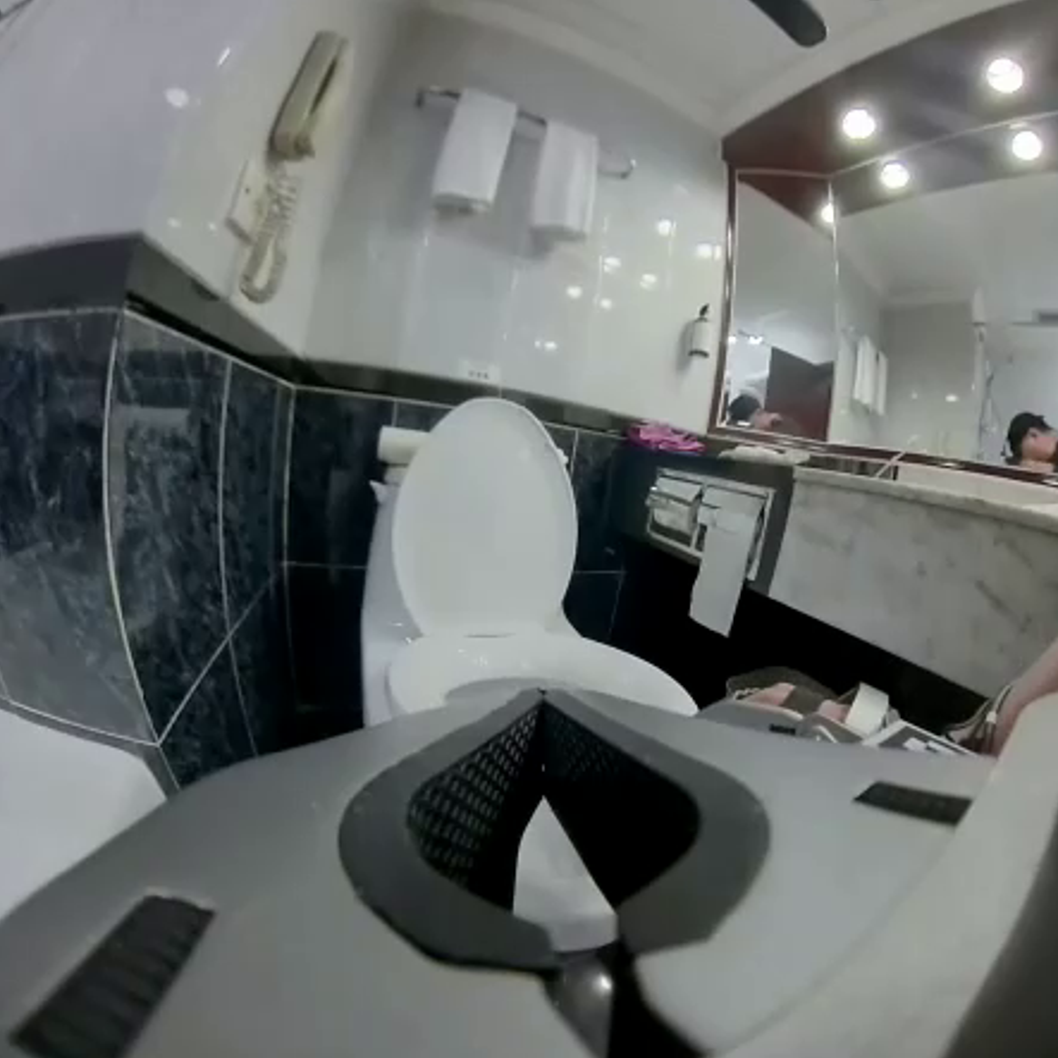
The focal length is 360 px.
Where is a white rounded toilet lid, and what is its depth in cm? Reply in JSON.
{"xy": [483, 536], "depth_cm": 66.4}
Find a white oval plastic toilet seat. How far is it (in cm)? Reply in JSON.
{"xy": [431, 667], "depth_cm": 52.0}
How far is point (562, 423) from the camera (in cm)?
92.6
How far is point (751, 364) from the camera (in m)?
1.081
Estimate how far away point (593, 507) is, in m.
1.015
